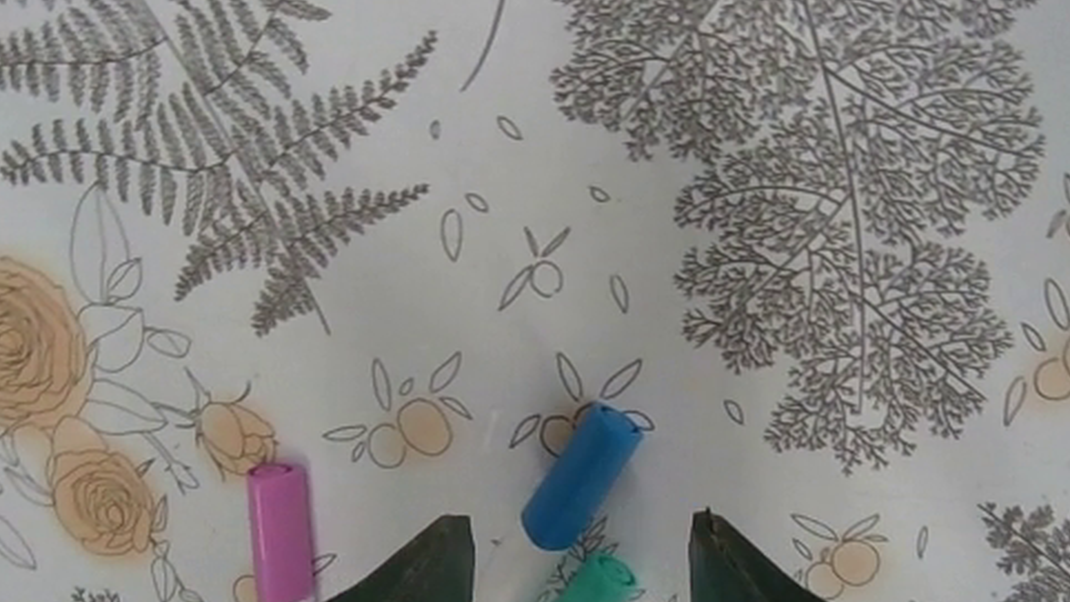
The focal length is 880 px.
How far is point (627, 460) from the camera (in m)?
0.178
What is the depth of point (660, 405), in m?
0.178
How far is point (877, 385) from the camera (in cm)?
17.1
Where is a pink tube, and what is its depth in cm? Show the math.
Position in the image: (283, 552)
Opposite edges: (251, 538), (309, 534)
Apparent span = √((309 − 251)² + (538 − 534)²) = 58 px
Real span ≈ 1.2 cm
Depth = focal length × real span ÷ apparent span = 880 × 1.2 ÷ 58 = 18.2 cm
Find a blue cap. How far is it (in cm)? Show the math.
Position in the image: (564, 503)
Opposite edges: (537, 547), (622, 414)
Apparent span = √((622 − 537)² + (547 − 414)²) = 158 px
Real span ≈ 3.2 cm
Depth = focal length × real span ÷ apparent span = 880 × 3.2 ÷ 158 = 17.8 cm
